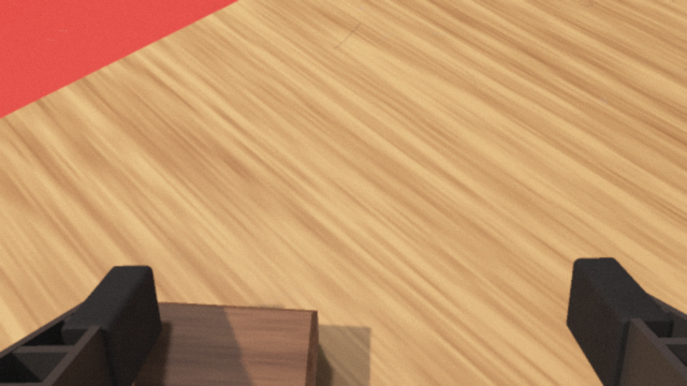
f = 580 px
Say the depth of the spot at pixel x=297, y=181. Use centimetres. 15.7 cm
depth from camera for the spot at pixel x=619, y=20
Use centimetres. 20.5 cm
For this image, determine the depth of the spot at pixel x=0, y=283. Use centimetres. 13.7 cm
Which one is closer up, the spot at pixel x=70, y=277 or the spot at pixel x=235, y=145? the spot at pixel x=70, y=277
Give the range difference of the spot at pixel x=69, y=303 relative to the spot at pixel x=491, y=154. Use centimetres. -3.1 cm
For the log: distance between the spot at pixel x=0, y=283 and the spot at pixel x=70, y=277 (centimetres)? 1.6 cm
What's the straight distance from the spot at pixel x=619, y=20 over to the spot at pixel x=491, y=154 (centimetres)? 8.5 cm
